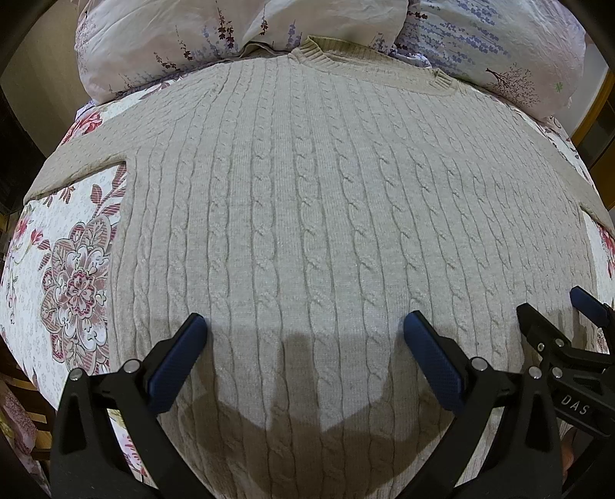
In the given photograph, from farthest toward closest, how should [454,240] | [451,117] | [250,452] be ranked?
1. [451,117]
2. [454,240]
3. [250,452]

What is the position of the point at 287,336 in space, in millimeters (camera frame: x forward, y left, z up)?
(105, 6, -37)

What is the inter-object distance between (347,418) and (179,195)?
16.2cm

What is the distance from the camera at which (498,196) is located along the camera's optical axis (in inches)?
5.89

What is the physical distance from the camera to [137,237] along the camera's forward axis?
133 mm

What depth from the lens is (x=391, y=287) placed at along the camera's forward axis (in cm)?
11.8

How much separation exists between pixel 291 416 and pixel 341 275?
73 mm

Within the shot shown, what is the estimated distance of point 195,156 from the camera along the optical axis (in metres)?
0.161

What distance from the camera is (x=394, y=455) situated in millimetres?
83

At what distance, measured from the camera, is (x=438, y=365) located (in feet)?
0.227

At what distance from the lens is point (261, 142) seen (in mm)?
166

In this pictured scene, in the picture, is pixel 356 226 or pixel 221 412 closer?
pixel 221 412

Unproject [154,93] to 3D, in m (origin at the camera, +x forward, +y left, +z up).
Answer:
(0.236, 0.201, 0.219)

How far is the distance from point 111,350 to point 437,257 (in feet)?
0.629

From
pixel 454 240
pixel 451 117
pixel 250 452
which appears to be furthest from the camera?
pixel 451 117

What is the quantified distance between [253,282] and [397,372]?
82 millimetres

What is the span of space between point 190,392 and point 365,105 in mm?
250

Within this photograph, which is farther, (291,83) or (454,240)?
(291,83)

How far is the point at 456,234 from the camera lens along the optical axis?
0.125 meters

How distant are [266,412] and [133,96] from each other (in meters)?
0.411

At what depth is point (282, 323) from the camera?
4.34 inches

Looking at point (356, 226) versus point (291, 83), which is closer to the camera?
point (356, 226)

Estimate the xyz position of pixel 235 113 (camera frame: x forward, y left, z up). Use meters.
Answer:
(0.187, 0.059, 0.124)
